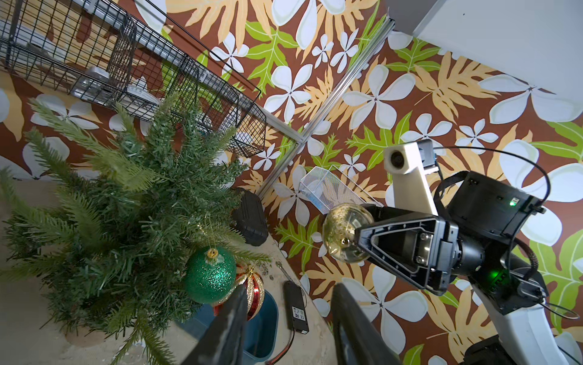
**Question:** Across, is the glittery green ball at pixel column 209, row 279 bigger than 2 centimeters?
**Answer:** yes

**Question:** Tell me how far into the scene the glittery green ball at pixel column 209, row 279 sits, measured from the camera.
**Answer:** about 21.4 centimeters

